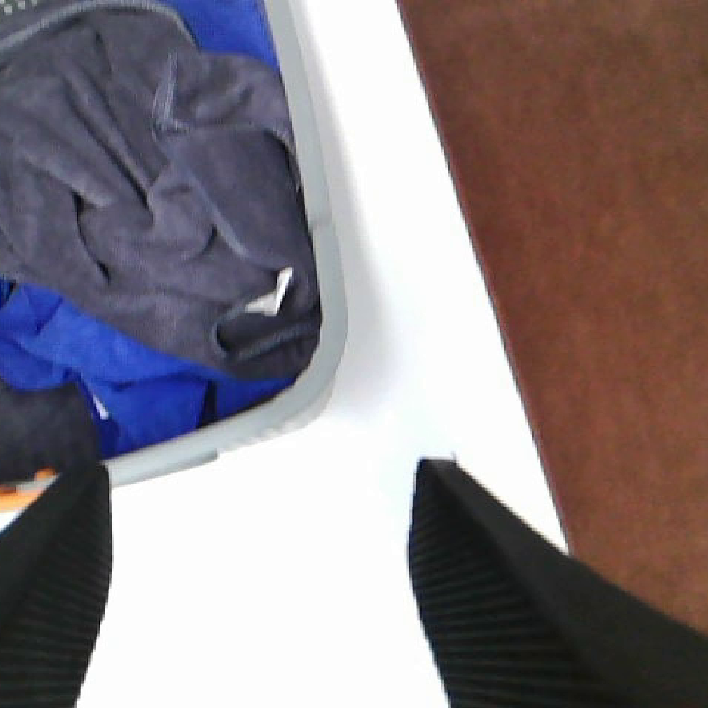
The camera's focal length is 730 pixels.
Tell me how much farther the gripper must advance to line up with the blue cloth at (40, 342). Report lengths in inches. Leave out the unit.

11.3

Tell me how much farther the gripper must advance to line up with the grey cloth at (115, 158). Report lengths in inches. Leave out the unit.

12.8

Give the lateral move that would center the gripper on the grey cloth at (115, 158). Report lengths in inches. Leave out the unit. Positive means left.

3.0

End effector frame, image vertical: up or down toward the grey cloth at (115, 158)?

up

